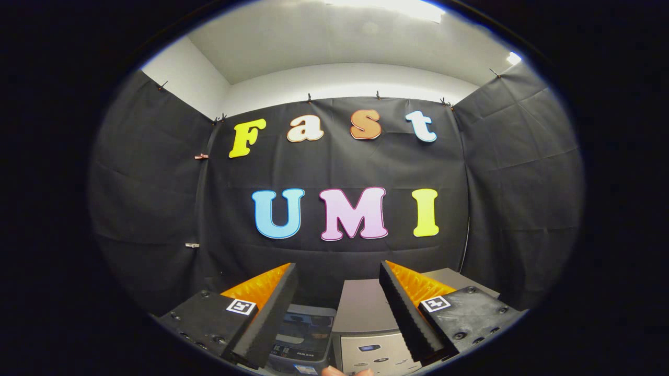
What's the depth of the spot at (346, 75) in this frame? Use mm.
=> 1338mm
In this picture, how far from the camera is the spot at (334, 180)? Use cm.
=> 92.9cm
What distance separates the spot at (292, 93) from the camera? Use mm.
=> 1284mm
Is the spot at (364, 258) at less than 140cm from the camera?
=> yep
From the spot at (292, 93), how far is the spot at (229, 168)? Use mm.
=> 987mm
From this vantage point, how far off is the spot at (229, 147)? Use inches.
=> 40.6in
